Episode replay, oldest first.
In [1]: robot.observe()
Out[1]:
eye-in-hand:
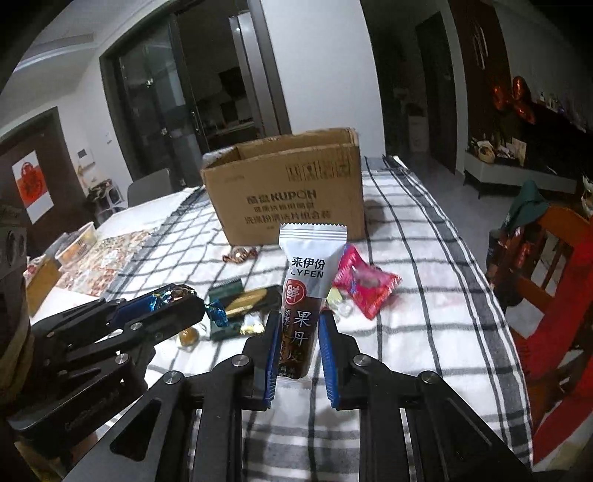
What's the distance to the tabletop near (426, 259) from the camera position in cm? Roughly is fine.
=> 28 centimeters
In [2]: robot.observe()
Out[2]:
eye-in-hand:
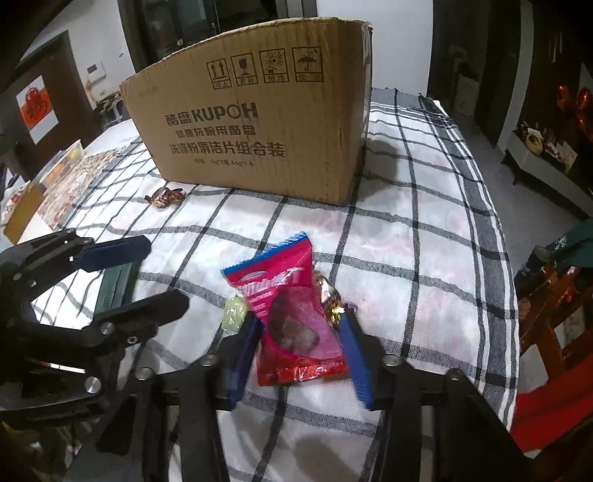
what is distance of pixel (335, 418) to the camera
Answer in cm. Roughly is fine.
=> 10 centimeters
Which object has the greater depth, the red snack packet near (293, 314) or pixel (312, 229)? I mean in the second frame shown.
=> Pixel (312, 229)
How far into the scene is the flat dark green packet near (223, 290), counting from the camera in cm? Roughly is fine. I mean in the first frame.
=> 30 centimeters
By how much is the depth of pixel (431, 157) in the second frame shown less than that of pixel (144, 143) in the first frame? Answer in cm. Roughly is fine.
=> 131 centimeters
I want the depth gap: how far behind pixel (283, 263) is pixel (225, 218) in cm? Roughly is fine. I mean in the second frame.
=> 7 centimeters
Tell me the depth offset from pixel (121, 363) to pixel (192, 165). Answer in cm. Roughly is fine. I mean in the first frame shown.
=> 161 centimeters
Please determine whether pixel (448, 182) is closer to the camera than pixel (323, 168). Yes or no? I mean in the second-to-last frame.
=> No
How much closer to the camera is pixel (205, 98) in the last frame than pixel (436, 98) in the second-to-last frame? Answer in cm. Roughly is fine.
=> 196 centimeters
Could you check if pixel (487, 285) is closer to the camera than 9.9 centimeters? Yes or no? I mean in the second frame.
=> No
